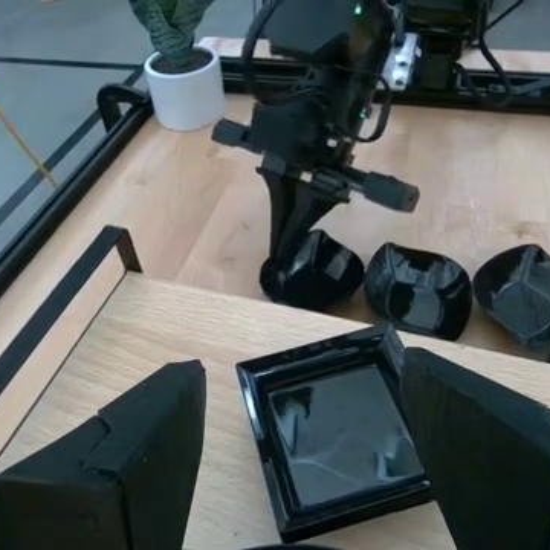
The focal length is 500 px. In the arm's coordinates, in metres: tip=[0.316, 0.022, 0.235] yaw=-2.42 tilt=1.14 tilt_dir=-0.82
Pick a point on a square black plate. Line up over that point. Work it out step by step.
Square black plate: pixel (342, 468)
Where the gripper would land: (296, 497)
Offset right in the picture ~ 0.016 m
Offset up in the picture ~ 0.010 m
Picture right, in the arm's axes = (cos(yaw), sin(yaw)) = (cos(-2.42), sin(-2.42)) = (-0.751, -0.661)
Picture up, in the arm's axes = (-sin(yaw), cos(yaw)) = (0.661, -0.751)
Move = offset right * picture right + offset up * picture up = 0.016 * (-0.751, -0.661) + 0.010 * (0.661, -0.751) = (-0.005, -0.018) m
Goal = tip + move = (0.316, 0.022) + (-0.005, -0.018) = (0.311, 0.004) m
Length of the move = sqrt((-0.005)**2 + (-0.018)**2) = 0.019 m
Lined up already (within 0.02 m)? 0.019 < 0.02, so yes
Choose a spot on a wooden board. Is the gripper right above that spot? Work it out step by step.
Wooden board: pixel (165, 321)
Where the gripper would land: (296, 497)
Offset right in the picture ~ -0.058 m
Offset up in the picture ~ 0.093 m
Picture right, in the arm's axes = (cos(yaw), sin(yaw)) = (cos(-2.42), sin(-2.42)) = (-0.751, -0.661)
Picture up, in the arm's axes = (-sin(yaw), cos(yaw)) = (0.661, -0.751)
Move = offset right * picture right + offset up * picture up = -0.058 * (-0.751, -0.661) + 0.093 * (0.661, -0.751) = (0.105, -0.032) m
Goal = tip + move = (0.316, 0.022) + (0.105, -0.032) = (0.421, -0.010) m
Length of the move = sqrt(0.105**2 + (-0.032)**2) = 0.110 m
Lined up (within 0.02 m)? 0.110 >= 0.02, so no
